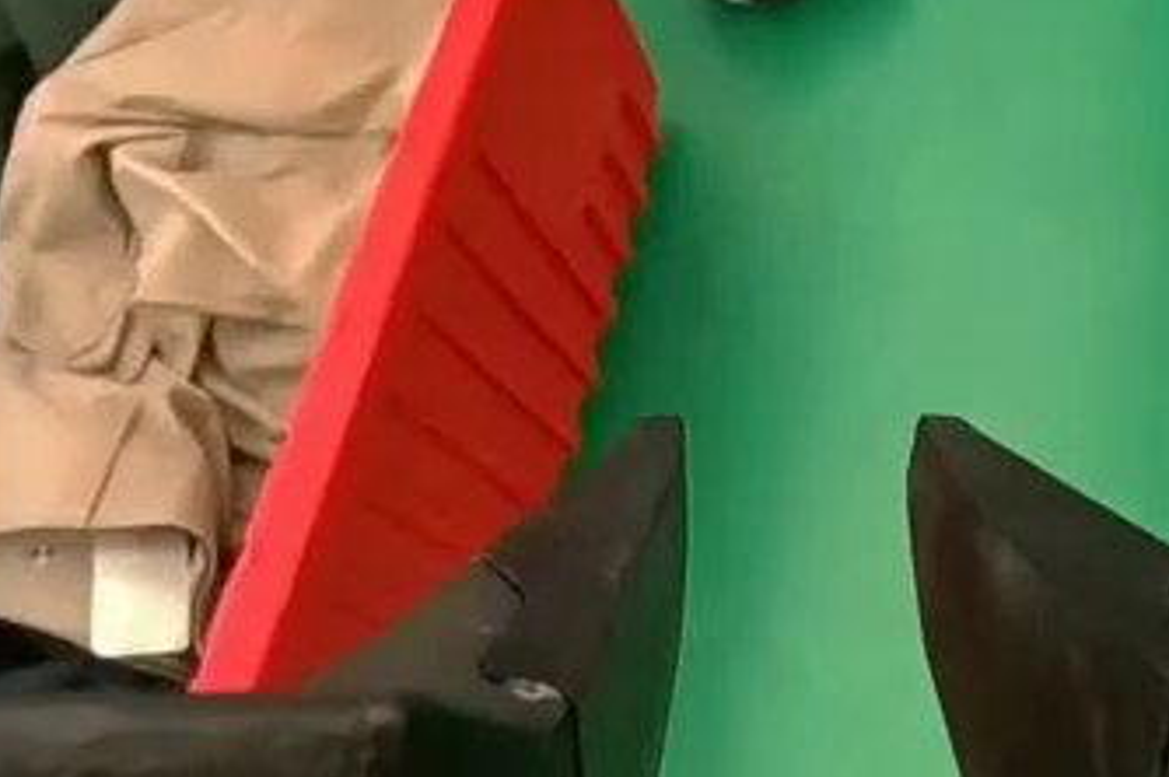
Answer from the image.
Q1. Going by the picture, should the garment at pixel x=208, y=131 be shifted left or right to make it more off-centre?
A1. Left.

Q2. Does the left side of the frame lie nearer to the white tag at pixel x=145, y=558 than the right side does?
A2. Yes.

